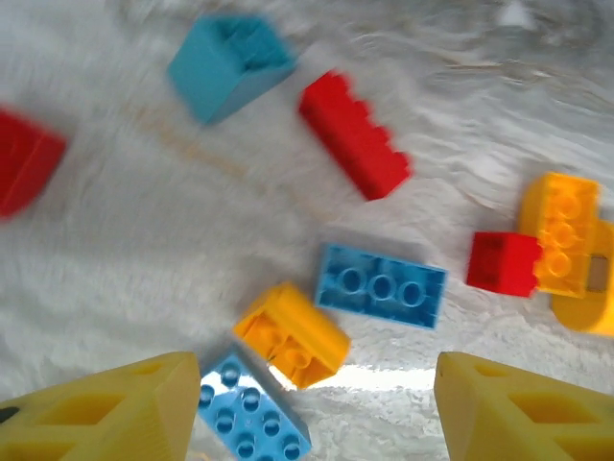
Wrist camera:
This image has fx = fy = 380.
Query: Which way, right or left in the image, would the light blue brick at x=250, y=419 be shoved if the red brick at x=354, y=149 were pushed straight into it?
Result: left
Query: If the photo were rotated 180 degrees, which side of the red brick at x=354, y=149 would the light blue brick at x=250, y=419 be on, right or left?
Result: right
